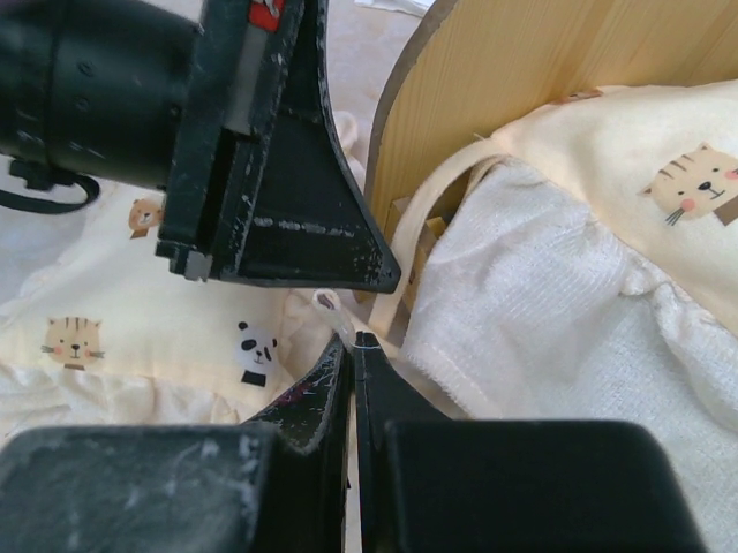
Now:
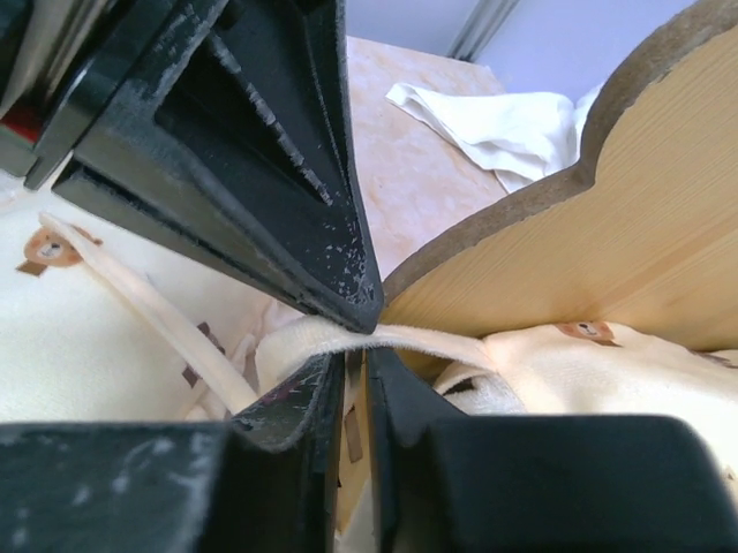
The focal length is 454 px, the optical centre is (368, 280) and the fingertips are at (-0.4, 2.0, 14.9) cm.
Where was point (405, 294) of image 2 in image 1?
[387, 127]
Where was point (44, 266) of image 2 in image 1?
[146, 229]
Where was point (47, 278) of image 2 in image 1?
[149, 235]
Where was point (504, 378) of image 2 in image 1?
[515, 156]
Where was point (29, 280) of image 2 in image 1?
[141, 241]
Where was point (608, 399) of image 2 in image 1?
[602, 133]
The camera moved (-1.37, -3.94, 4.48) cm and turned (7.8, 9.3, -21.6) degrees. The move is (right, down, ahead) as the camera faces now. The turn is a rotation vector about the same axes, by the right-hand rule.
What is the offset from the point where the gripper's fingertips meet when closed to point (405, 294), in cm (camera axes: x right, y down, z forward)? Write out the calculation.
In image 1: (387, 127)
Lens distortion: small
Corrected for the turn = (387, 127) rotated by (-7.8, -9.3, 21.6) degrees = (357, 196)
Shift in y = 196 - 294 = -98 px
Pixels from centre = 196 - 280 = -84 px
Depth = (focal length · move down - pixels from centre · move ahead) / shift = (454 · (-3.94) - (-84) · 4.48) / (-98) = (-1788.76 - (-376.32)) / (-98) = -1412.44 / (-98) = 14.4 cm
Right of the camera = (x - centre x) · depth / focal length = (405 - 368) · 14.4 / 454 = 1.2 cm
Down from the camera = (y - centre y) · depth / focal length = (294 - 280) · 14.4 / 454 = 0.4 cm
Offset = (right, down, depth) - fingertips = (1.2, 0.4, 14.4) - (-0.4, 2.0, 14.9) = (1.6, -1.6, -0.5) cm
Between the fingers? maybe
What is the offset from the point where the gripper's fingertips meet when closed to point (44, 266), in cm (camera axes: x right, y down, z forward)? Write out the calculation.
In image 1: (146, 229)
Lens distortion: small
Corrected for the turn = (146, 229) rotated by (-7.8, -9.3, 21.6) degrees = (80, 190)
Shift in y = 190 - 266 = -76 px
Pixels from centre = 190 - 280 = -90 px
Depth = (focal length · move down - pixels from centre · move ahead) / shift = (454 · (-3.94) - (-90) · 4.48) / (-76) = (-1788.76 - (-403.2)) / (-76) = -1385.56 / (-76) = 18.2 cm
Right of the camera ≈ -13.2 cm
Down from the camera ≈ -0.6 cm
Offset = (right, down, depth) - fingertips = (-13.2, -0.6, 18.2) - (-0.4, 2.0, 14.9) = (-12.8, -2.6, 3.3) cm
Between the fingers? no
